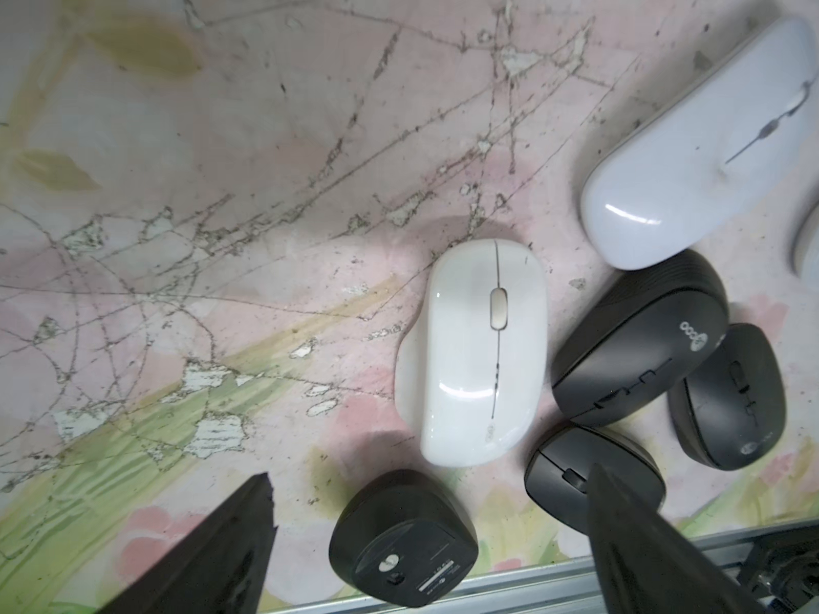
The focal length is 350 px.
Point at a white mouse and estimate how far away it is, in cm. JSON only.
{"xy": [474, 346], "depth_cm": 13.9}
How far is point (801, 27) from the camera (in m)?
0.132
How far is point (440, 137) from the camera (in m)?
0.135
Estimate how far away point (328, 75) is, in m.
0.120
